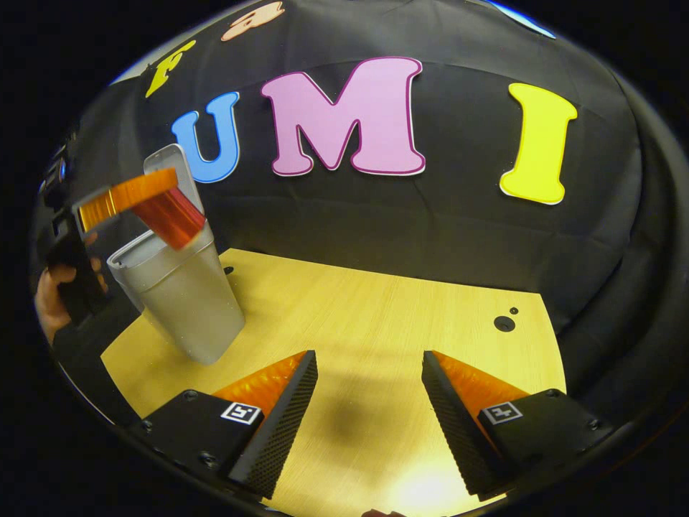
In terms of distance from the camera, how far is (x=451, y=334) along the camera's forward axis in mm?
440

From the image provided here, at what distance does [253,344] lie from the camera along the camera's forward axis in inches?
18.01

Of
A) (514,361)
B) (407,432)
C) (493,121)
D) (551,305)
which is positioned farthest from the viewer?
(551,305)

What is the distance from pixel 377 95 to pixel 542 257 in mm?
563

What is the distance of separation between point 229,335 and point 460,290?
60.3 cm

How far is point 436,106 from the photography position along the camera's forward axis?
1.036ft

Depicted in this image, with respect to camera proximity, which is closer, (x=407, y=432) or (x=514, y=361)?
(x=407, y=432)

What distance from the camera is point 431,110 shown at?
1.064ft

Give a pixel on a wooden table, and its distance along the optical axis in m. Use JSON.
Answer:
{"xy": [366, 316], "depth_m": 0.518}

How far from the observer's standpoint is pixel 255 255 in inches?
31.94

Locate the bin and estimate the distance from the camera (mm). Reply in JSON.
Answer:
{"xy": [183, 294], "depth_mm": 339}

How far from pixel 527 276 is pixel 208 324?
0.779 metres

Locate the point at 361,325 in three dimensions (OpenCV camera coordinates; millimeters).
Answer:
(36, 170, 493)

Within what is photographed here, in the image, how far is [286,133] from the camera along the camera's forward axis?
0.453m

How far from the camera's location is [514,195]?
14.25 inches

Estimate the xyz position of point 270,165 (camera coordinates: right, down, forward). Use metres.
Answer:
(-0.194, -0.271, 0.527)

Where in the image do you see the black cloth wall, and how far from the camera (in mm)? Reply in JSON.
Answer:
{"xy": [402, 215], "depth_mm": 504}

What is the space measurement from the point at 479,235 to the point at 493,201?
0.329 feet

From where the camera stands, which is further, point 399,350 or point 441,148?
point 399,350

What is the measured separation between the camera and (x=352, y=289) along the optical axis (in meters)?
0.609
